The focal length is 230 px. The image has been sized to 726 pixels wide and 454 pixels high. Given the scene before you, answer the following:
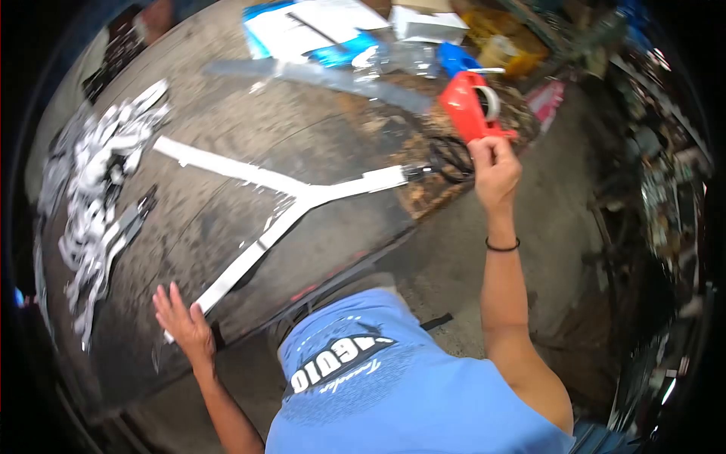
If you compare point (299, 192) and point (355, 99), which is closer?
point (299, 192)

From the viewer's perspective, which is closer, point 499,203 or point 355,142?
point 499,203

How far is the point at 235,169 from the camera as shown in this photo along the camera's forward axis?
1.313 feet

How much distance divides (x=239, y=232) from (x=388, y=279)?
339mm

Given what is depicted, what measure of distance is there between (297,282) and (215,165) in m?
0.296

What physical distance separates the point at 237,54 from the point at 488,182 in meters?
0.682

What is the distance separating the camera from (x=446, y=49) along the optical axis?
1.541ft

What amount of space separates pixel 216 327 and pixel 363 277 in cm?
32.9

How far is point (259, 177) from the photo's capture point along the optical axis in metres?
0.405

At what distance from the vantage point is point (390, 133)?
45.8 cm

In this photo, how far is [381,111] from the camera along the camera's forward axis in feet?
1.522

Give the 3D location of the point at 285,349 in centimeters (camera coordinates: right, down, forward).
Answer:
(-16.1, 23.8, 40.5)

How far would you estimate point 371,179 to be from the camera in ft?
1.400

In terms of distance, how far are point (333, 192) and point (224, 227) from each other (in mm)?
221

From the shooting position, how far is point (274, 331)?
0.480m

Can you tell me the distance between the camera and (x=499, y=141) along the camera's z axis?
0.265 meters

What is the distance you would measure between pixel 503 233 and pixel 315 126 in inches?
15.76

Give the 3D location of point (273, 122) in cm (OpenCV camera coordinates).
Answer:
(-19.3, -22.8, 42.4)

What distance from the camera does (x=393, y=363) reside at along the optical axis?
243 mm

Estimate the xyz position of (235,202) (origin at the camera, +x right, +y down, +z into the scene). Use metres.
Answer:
(-0.249, -0.054, 0.393)

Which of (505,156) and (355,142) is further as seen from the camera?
(355,142)
